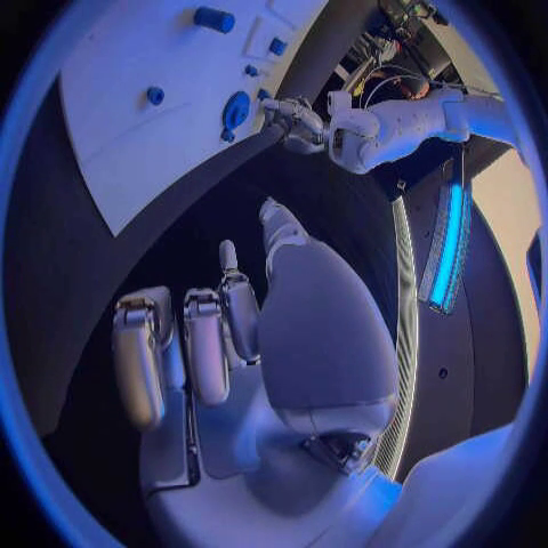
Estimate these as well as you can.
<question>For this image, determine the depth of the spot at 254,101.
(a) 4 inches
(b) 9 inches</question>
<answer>(b)</answer>
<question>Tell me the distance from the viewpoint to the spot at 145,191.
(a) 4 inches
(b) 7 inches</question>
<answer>(b)</answer>
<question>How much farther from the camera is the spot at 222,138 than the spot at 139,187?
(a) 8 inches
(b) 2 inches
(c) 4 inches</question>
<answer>(c)</answer>
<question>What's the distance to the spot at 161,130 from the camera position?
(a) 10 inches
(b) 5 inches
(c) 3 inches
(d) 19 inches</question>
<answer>(b)</answer>
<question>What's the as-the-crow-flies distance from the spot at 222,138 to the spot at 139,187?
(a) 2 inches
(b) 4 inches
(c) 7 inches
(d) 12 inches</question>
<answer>(c)</answer>
